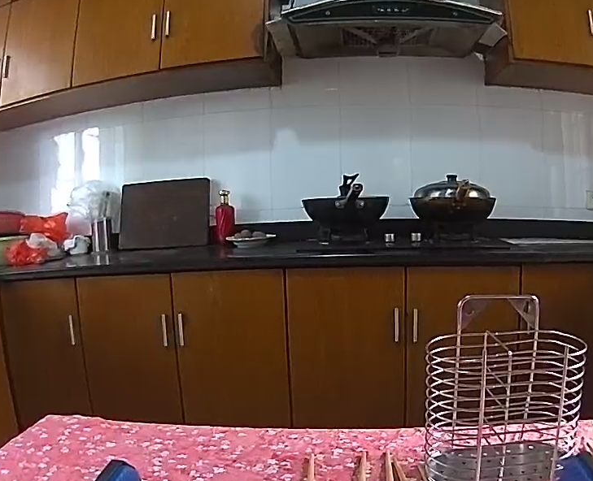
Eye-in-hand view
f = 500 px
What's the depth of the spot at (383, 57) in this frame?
around 208.4 centimetres
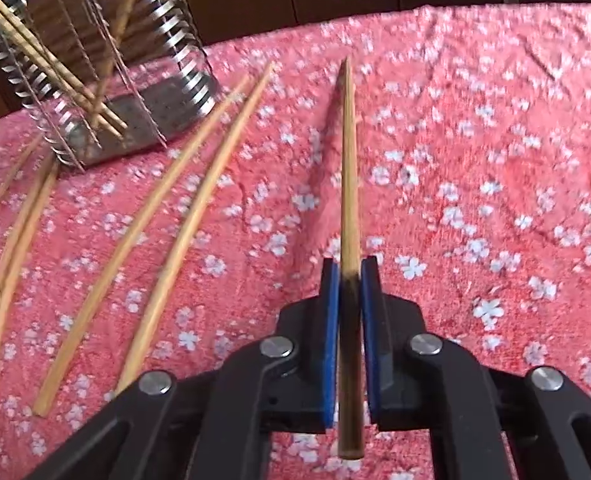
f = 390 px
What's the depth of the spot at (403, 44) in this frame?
around 27.1 centimetres
